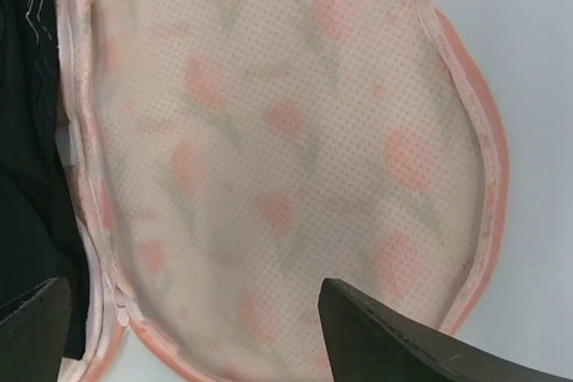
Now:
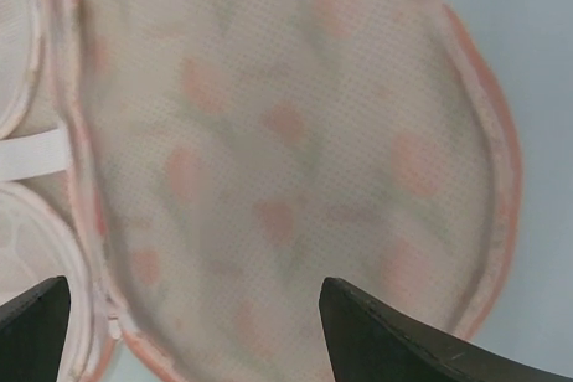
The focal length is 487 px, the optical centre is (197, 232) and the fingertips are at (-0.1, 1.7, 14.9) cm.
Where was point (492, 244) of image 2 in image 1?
[481, 235]
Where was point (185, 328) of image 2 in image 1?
[189, 315]
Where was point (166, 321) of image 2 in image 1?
[171, 309]
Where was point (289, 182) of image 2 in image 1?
[289, 176]
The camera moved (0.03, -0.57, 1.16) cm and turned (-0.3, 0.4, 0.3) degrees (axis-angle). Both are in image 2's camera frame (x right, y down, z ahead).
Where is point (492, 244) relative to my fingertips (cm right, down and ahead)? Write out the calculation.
In image 1: (481, 235)
Lens distortion: small
With the camera's turn undone = (481, 235) rotated by (0.3, -0.4, -0.3) degrees = (476, 231)
Parallax in x = 476 - 492 = -16 px
Pixels from centre = 476 - 197 = 279 px
Depth = (focal length * move right - pixels from centre * move ahead) / parallax = (487 * 0.03 - 279 * 1.16) / (-16) = (14.61 - 323.64) / (-16) = -309.03 / (-16) = 19.3 cm
Right of the camera = (x - centre x) * depth / focal length = (492 - 197) * 19.3 / 487 = 11.7 cm
Down from the camera = (y - centre y) * depth / focal length = (244 - 232) * 19.3 / 487 = 0.5 cm
From the fingertips = (right, down, depth) - fingertips = (11.7, 0.5, 19.3) - (-0.1, 1.7, 14.9) = (11.8, -1.2, 4.4) cm
Would closing now pinch that exact spot? no
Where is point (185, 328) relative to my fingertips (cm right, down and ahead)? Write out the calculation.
In image 1: (189, 315)
Lens distortion: small
With the camera's turn undone = (189, 315) rotated by (0.3, -0.4, -0.3) degrees = (186, 312)
Parallax in y = 312 - 328 = -16 px
Pixels from centre = 312 - 232 = 80 px
Depth = (focal length * move down - pixels from centre * move ahead) / parallax = (487 * (-0.57) - 80 * 1.16) / (-16) = (-277.59 - 92.8) / (-16) = -370.39 / (-16) = 23.1 cm
Right of the camera = (x - centre x) * depth / focal length = (185 - 197) * 23.1 / 487 = -0.6 cm
Down from the camera = (y - centre y) * depth / focal length = (328 - 232) * 23.1 / 487 = 4.6 cm
From the fingertips = (right, down, depth) - fingertips = (-0.6, 4.6, 23.1) - (-0.1, 1.7, 14.9) = (-0.5, 2.9, 8.2) cm
Would closing now pinch that exact spot? no
